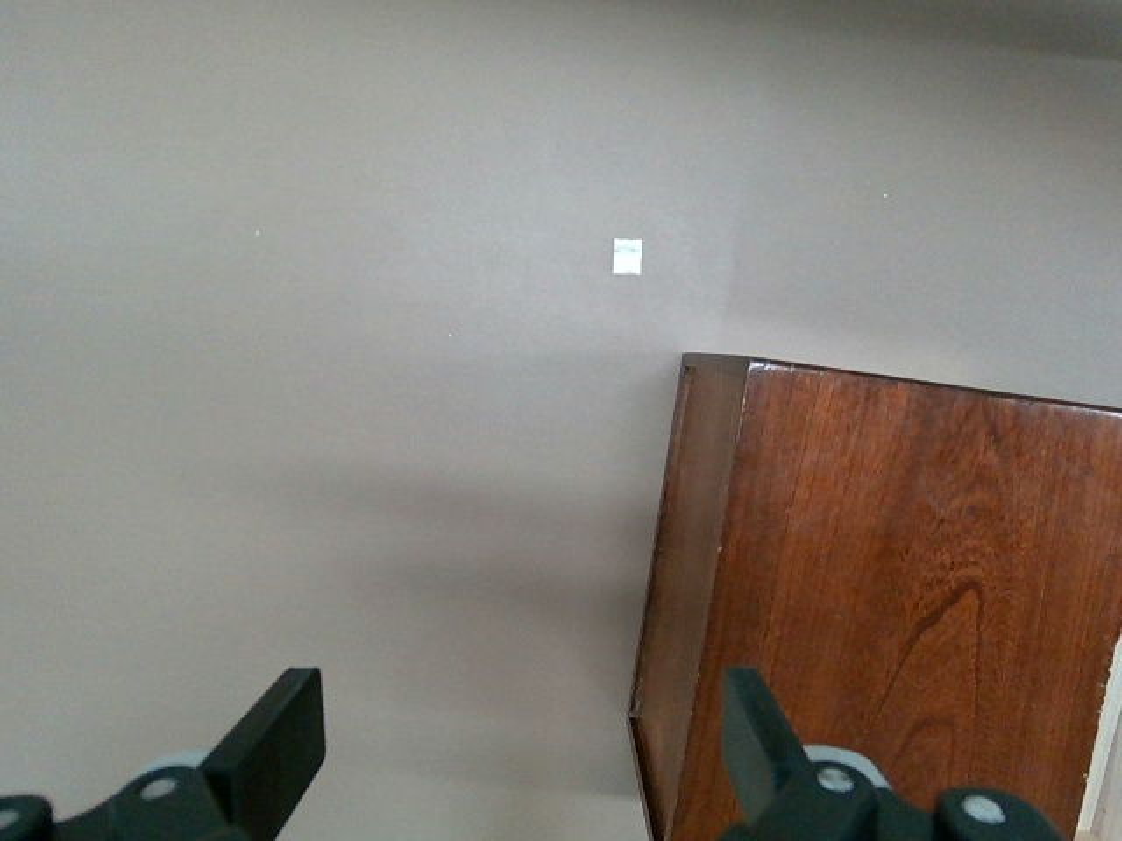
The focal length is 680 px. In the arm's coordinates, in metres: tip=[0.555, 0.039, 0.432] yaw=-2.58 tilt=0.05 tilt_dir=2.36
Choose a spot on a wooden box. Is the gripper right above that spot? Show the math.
Wooden box: at (889, 544)
Going straight down, the gripper lands at: (549, 429)
Error right in the image: about 0.204 m
Error up in the image: about -0.043 m
Image right, in the arm's axes = (cos(yaw), sin(yaw)) = (cos(-2.58), sin(-2.58)) = (-0.846, -0.533)
Image up, in the arm's axes = (-sin(yaw), cos(yaw)) = (0.533, -0.846)
Move = error right * image right + error up * image up = 0.204 * (-0.846, -0.533) + (-0.043) * (0.533, -0.846) = (-0.196, -0.072) m
Target = tip + move = (0.555, 0.039) + (-0.196, -0.072) = (0.359, -0.033) m
Distance to move = sqrt((-0.196)^2 + (-0.072)^2) = 0.209 m
Lined up (within 0.02 m)? 0.209 >= 0.02, so no
